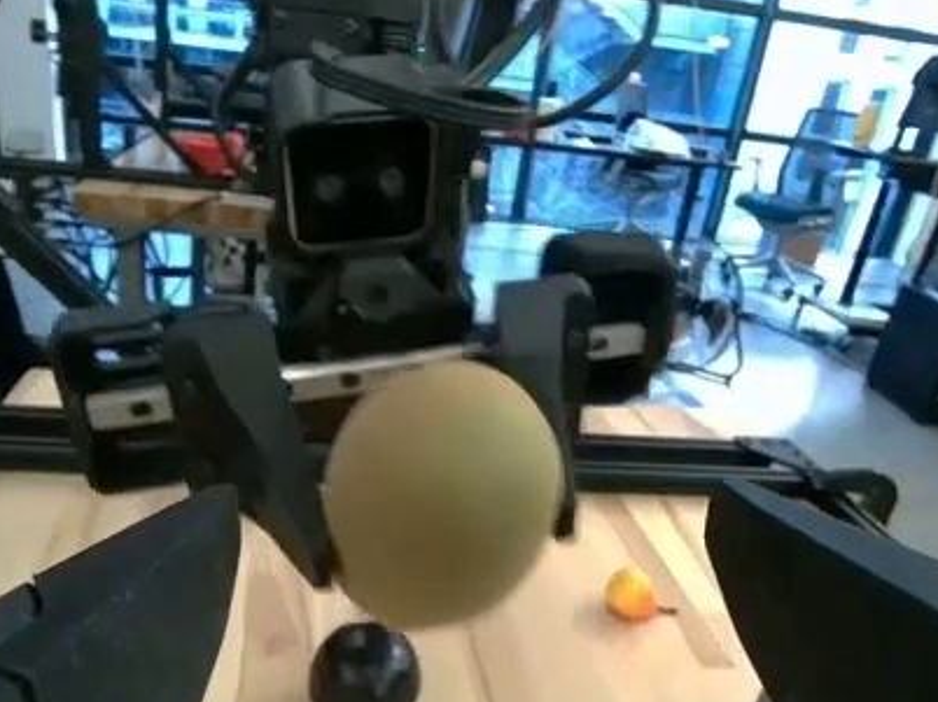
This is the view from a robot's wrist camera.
Scanning the photo from the right edge inward, does the black ball located at 365,665 show up earlier than the small orange ball located at 635,607?
=> no
If a person has spotted the black ball located at 365,665, is looking leftward in the picture the right advice for finding the small orange ball located at 635,607?
=> no
